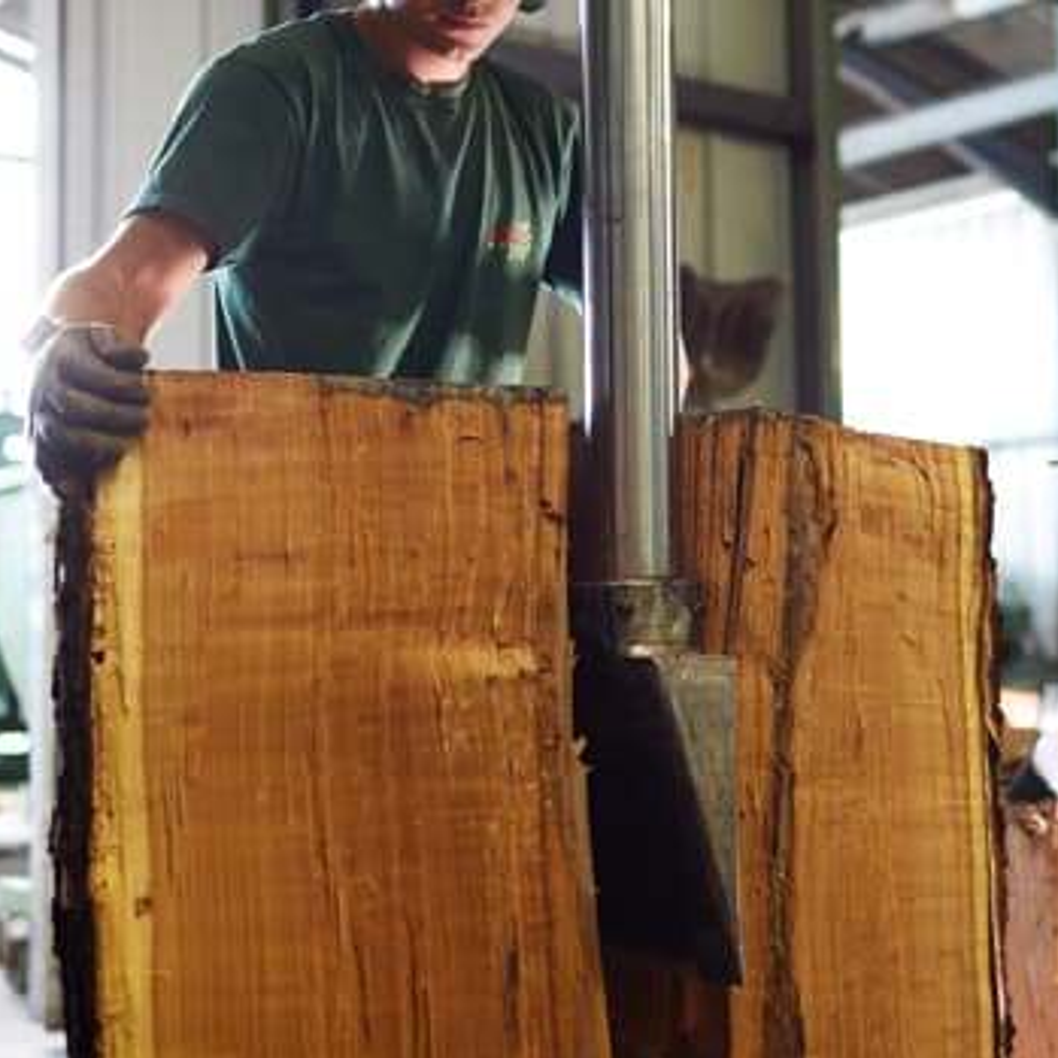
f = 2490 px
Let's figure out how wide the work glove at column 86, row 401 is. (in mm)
111
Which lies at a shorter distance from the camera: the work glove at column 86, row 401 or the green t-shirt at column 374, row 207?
work glove
